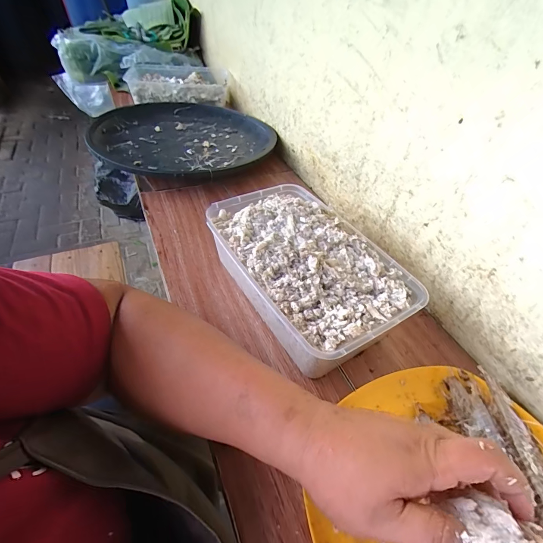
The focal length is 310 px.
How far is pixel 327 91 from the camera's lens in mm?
504

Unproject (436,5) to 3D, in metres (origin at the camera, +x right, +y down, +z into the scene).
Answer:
(0.167, -0.269, 0.318)

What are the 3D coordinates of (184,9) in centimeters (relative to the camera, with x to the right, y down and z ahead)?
(-27.2, -81.9, 98.2)

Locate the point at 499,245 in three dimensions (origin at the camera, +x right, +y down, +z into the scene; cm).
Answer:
(22.8, -2.6, 31.5)

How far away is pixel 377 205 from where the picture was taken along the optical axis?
46.5 centimetres

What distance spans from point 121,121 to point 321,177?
457 millimetres

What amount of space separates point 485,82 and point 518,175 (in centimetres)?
9.1

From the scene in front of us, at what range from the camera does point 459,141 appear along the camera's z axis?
1.072 ft

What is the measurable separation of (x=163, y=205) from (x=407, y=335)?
42.7 cm

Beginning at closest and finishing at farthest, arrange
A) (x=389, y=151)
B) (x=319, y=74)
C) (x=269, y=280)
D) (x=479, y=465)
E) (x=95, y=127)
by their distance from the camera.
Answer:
(x=479, y=465)
(x=269, y=280)
(x=389, y=151)
(x=319, y=74)
(x=95, y=127)

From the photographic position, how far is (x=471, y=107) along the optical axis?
1.005 feet

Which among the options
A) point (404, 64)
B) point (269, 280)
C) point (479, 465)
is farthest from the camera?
point (404, 64)

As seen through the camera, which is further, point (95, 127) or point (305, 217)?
point (95, 127)

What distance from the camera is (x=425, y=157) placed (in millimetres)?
368

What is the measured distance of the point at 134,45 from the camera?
92.9 cm

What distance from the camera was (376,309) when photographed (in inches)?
12.36

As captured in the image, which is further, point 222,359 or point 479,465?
point 222,359

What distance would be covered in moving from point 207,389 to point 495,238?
1.019 ft

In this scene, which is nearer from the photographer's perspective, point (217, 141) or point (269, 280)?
point (269, 280)

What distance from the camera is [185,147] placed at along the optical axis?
647 mm

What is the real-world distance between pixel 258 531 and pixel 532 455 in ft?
0.776

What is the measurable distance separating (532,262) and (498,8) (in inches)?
8.73

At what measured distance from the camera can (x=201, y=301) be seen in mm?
403
